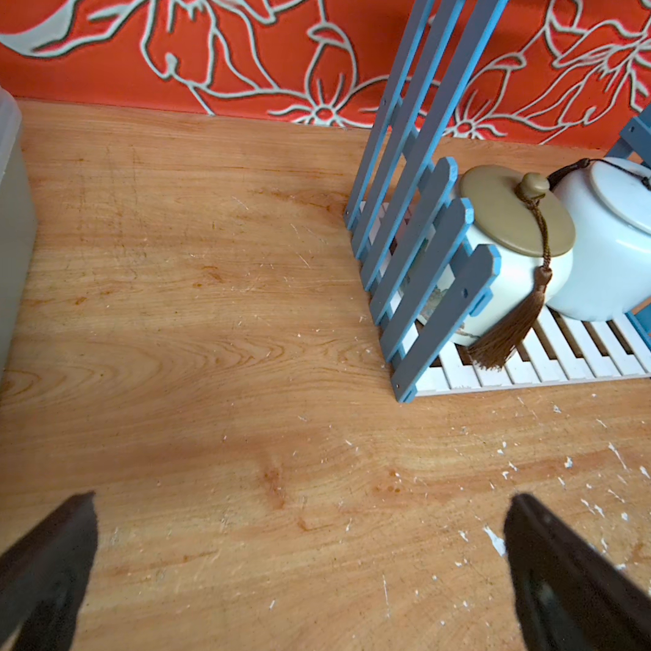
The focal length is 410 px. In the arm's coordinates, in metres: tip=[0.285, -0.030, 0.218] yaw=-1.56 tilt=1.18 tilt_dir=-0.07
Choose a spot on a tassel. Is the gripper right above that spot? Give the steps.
Tassel: pixel (507, 333)
Spot straight below the gripper: (232, 597)
Offset right in the image: about 0.195 m
Offset up in the image: about 0.156 m
Image right, in the arm's axes = (cos(yaw), sin(yaw)) = (cos(-1.56), sin(-1.56)) = (0.011, -1.000)
Image up, in the arm's axes = (-sin(yaw), cos(yaw)) = (1.000, 0.011)
Move = offset right * image right + offset up * image up = 0.195 * (0.011, -1.000) + 0.156 * (1.000, 0.011) = (0.158, -0.193) m
New position = tip + move = (0.285, -0.030) + (0.158, -0.193) = (0.443, -0.223) m
Distance to move = sqrt(0.158^2 + (-0.193)^2) = 0.249 m
Lined up (within 0.02 m)? 0.249 >= 0.02, so no
